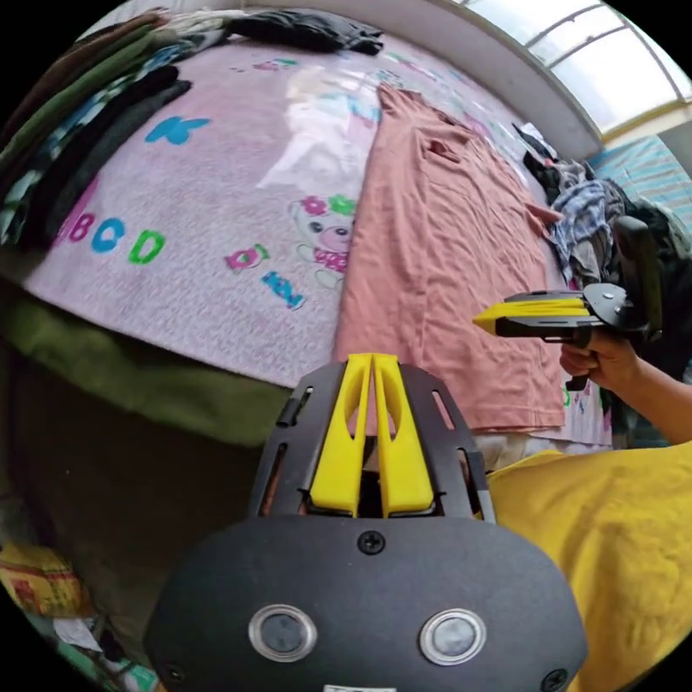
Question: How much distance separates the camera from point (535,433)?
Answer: About 31.2 cm.

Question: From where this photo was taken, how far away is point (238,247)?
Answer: About 22.1 cm.

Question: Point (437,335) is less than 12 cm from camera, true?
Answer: No.

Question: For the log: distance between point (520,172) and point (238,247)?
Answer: About 89.2 cm.

